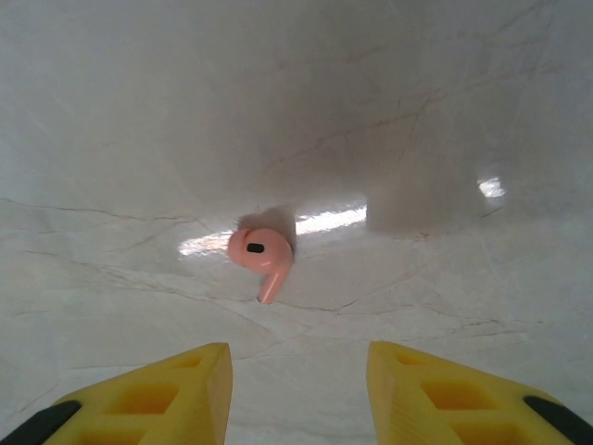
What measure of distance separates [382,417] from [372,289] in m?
0.056

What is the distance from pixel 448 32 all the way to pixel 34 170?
0.469 ft

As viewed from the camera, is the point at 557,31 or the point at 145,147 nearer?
the point at 557,31

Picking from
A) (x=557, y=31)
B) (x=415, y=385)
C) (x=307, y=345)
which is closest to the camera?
(x=415, y=385)

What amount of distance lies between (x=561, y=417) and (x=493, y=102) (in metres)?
0.076

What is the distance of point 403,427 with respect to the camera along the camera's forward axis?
2.56 inches

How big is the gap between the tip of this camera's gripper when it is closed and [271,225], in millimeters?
49

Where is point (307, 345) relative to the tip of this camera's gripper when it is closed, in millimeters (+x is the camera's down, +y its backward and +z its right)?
(15, -57, 5)

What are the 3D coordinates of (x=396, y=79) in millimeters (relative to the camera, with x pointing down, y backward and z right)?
(-39, -99, 28)

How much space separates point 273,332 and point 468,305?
7.5 centimetres

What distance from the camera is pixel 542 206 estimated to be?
10.8 cm

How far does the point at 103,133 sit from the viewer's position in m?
0.120

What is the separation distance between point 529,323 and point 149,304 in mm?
147

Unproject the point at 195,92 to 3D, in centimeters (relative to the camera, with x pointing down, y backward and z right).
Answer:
(-4.0, -10.9, -2.9)

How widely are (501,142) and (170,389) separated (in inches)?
4.10

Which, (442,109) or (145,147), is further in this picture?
(145,147)

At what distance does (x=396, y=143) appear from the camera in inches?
4.19

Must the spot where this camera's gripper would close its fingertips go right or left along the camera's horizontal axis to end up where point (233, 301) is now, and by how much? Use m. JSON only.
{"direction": "left", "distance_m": 0.025}

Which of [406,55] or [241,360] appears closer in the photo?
[406,55]

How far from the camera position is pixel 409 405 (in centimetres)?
6.2

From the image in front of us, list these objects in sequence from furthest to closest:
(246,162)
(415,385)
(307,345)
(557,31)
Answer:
(307,345)
(246,162)
(557,31)
(415,385)

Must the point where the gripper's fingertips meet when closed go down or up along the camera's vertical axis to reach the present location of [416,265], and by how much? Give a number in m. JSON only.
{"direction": "up", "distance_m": 0.021}

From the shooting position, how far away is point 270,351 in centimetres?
15.6

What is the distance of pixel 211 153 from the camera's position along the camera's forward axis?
0.386 feet

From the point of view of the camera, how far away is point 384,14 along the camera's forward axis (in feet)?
0.302

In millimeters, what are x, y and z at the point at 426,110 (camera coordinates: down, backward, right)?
(-31, -101, 37)

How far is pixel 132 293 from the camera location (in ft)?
0.502
